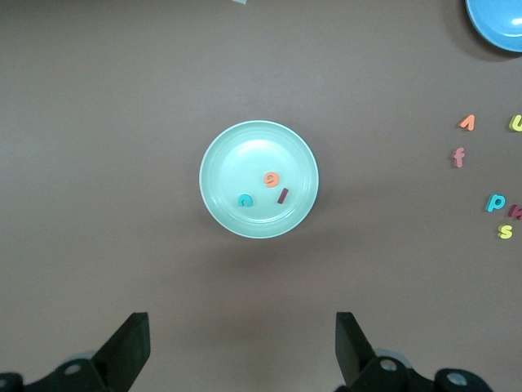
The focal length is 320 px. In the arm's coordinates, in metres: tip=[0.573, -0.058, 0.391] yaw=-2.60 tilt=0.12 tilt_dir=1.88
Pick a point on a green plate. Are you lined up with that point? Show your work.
Green plate: pixel (219, 154)
Where the gripper would land: (263, 189)
Error right in the image ≈ -0.071 m
Error up in the image ≈ 0.062 m
Image right, in the arm's axes = (cos(yaw), sin(yaw)) = (cos(-2.60), sin(-2.60)) = (-0.857, -0.516)
Image up, in the arm's axes = (-sin(yaw), cos(yaw)) = (0.516, -0.857)
Move = error right × image right + error up × image up = -0.071 × (-0.857, -0.516) + 0.062 × (0.516, -0.857) = (0.093, -0.016) m
Target = tip + move = (0.573, -0.058) + (0.093, -0.016) = (0.666, -0.074) m
Length of the move = √(0.093² + (-0.016)²) = 0.094 m
Lined up (within 0.02 m)? 0.094 ≥ 0.02, so no
